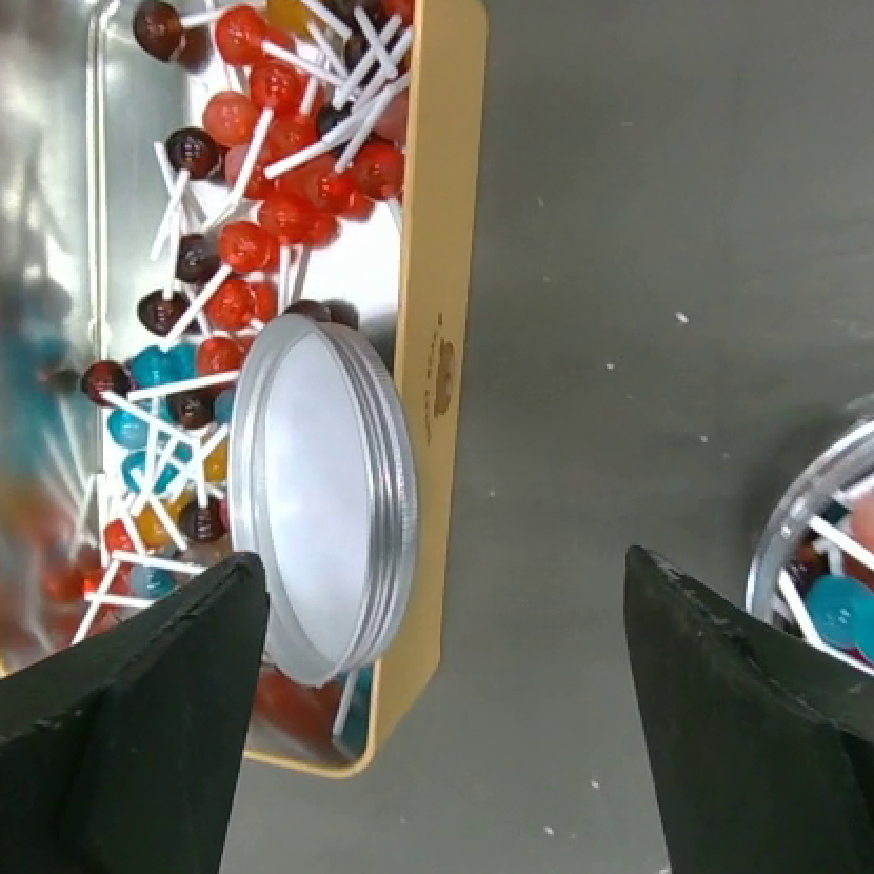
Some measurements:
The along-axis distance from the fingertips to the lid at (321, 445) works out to 7 centimeters.
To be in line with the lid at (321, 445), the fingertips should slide 3 centimeters to the left.
